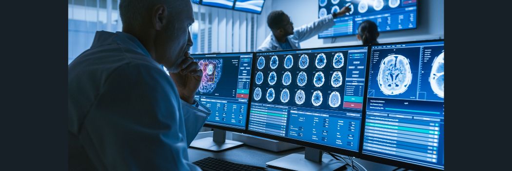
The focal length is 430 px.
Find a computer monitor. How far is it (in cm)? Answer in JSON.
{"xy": [224, 92], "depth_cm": 216.1}
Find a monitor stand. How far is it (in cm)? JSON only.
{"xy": [215, 142], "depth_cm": 226.5}
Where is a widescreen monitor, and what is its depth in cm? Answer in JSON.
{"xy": [309, 97], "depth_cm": 180.7}
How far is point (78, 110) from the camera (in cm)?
116.9
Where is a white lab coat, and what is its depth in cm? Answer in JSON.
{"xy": [299, 33], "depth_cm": 417.1}
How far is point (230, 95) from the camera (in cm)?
212.8
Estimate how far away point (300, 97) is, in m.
1.84
